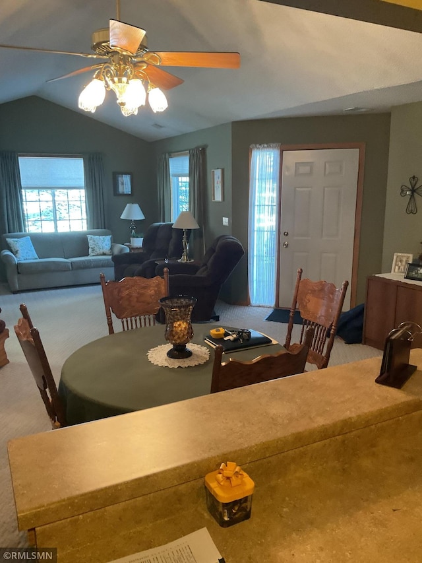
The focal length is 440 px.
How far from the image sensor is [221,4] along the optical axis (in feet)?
10.6

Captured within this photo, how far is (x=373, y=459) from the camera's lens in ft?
4.05

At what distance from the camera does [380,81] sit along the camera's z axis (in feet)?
11.7

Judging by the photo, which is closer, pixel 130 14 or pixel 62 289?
pixel 130 14

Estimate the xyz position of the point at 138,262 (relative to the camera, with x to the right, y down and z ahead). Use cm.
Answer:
(-109, -29, 667)

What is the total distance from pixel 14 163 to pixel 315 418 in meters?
7.33

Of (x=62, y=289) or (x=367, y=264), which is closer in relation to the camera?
(x=367, y=264)

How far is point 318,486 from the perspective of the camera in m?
1.12

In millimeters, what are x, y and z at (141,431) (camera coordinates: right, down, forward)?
(-168, 363, 1065)

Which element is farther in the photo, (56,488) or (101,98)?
(101,98)

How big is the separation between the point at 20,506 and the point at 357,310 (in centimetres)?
421

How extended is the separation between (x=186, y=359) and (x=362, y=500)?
1179 mm

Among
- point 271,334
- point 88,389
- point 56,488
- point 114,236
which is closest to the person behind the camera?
point 56,488

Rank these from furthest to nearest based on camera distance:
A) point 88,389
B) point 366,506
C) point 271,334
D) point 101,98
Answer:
point 271,334 > point 101,98 > point 88,389 > point 366,506

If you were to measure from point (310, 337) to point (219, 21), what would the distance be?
2.91m

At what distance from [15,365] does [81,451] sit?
11.0 feet

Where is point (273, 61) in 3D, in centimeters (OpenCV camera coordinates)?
(55, -192, 386)

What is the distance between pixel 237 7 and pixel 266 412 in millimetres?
3084

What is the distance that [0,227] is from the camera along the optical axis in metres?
7.33

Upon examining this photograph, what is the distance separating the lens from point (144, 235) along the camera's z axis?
7.63m

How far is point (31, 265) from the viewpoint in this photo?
6.71 meters

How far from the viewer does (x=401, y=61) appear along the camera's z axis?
10.6ft

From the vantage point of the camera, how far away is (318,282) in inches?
108
